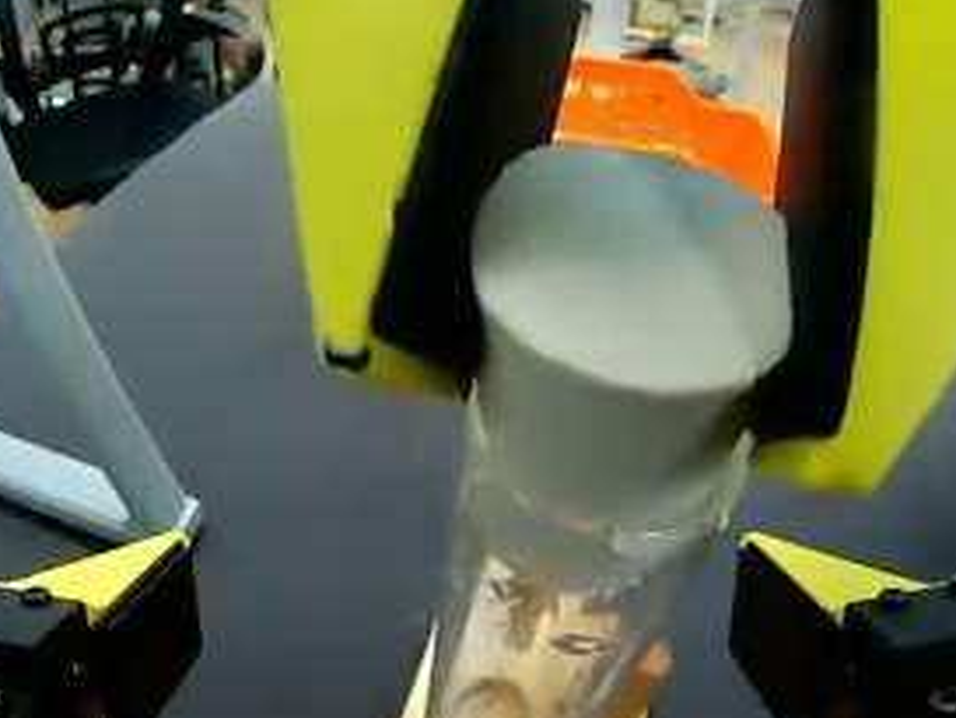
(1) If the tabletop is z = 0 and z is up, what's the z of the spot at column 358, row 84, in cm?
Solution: 22.0
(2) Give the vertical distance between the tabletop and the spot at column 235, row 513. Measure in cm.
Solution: 0.0
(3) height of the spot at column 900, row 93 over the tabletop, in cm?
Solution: 22.6
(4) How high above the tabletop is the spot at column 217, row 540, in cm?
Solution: 0.0
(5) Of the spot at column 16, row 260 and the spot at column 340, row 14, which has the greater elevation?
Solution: spot at column 340, row 14
